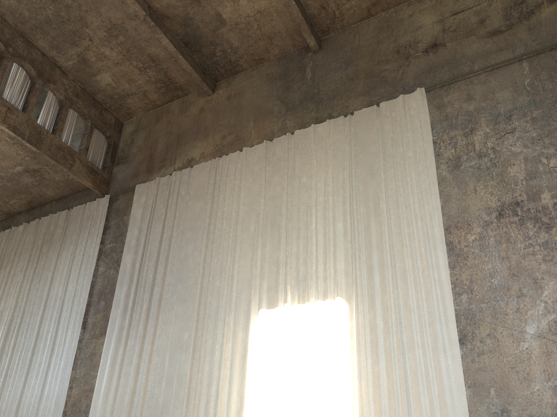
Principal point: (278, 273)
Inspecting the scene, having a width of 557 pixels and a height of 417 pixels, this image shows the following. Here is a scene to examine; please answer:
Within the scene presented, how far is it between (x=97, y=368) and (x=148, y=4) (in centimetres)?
859

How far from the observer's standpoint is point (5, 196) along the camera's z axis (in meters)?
14.9

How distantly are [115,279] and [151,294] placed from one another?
5.43 feet

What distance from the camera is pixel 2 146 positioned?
41.7 feet

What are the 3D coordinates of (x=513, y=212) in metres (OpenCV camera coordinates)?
(3.85, -0.99, 7.83)

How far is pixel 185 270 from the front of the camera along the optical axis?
10.7m

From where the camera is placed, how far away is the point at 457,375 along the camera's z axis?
23.3 ft

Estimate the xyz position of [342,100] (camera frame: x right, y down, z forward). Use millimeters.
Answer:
(1444, -3880, 10712)

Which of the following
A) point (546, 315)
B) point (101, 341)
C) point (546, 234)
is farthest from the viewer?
point (101, 341)

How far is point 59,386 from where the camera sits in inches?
440

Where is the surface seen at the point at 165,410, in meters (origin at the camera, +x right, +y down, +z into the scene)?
(-2.23, 2.71, 9.41)

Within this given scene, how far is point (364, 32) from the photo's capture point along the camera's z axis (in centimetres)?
1127

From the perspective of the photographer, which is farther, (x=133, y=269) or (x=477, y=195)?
(x=133, y=269)

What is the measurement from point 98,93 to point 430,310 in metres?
11.4

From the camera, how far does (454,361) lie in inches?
284

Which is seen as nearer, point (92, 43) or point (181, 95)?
point (92, 43)

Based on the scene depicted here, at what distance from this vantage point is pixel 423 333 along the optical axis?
7.57 m

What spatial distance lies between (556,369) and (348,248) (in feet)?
12.6

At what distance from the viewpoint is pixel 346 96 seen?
1070 centimetres

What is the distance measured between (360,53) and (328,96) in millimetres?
1278

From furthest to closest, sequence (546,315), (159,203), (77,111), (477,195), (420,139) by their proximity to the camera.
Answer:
(77,111)
(159,203)
(420,139)
(477,195)
(546,315)

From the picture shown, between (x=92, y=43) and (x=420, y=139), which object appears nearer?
(x=420, y=139)

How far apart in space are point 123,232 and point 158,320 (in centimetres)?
333
